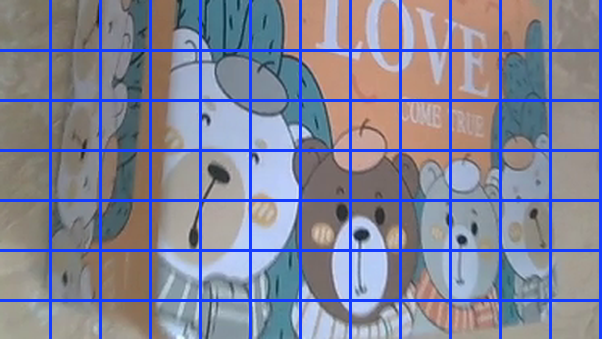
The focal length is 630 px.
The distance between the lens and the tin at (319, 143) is 17.3 cm.
